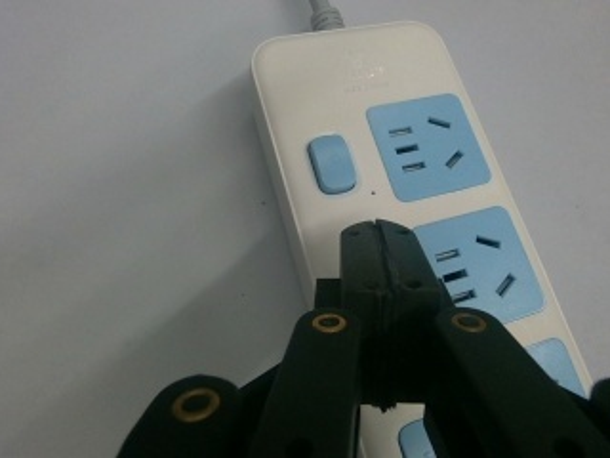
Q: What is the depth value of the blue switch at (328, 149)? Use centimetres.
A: 12.7
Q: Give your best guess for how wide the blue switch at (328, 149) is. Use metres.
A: 0.012
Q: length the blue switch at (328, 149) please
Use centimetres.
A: 1.9
